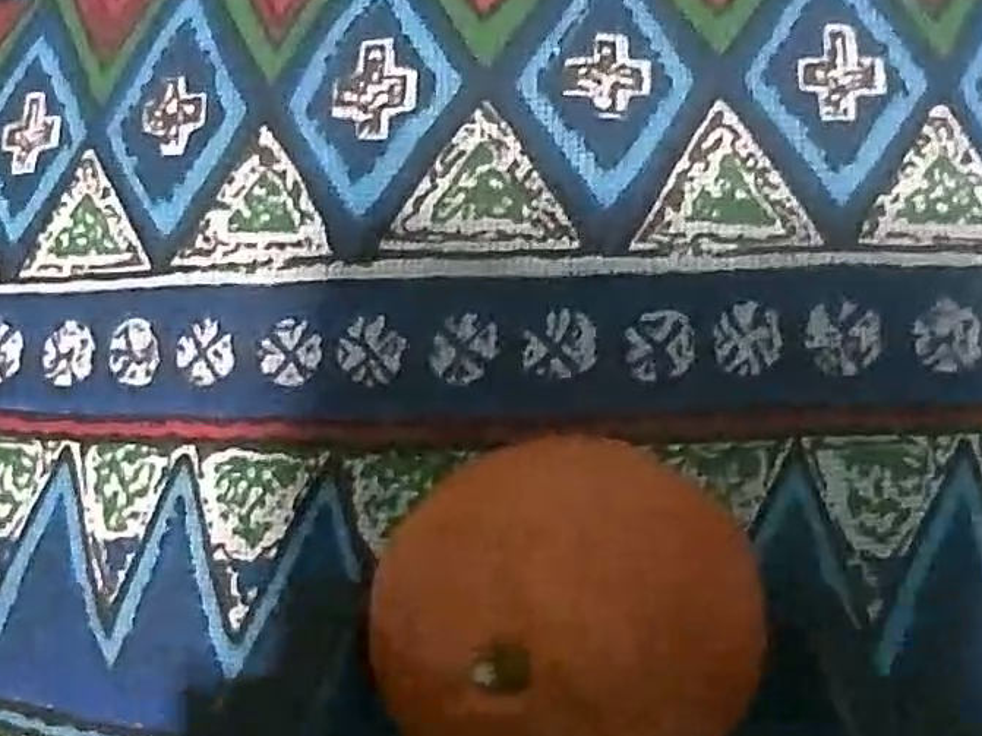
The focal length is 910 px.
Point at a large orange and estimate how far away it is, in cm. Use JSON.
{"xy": [564, 607], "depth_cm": 9.0}
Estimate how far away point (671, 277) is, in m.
0.135
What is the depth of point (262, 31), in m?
0.140
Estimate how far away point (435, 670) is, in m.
0.092
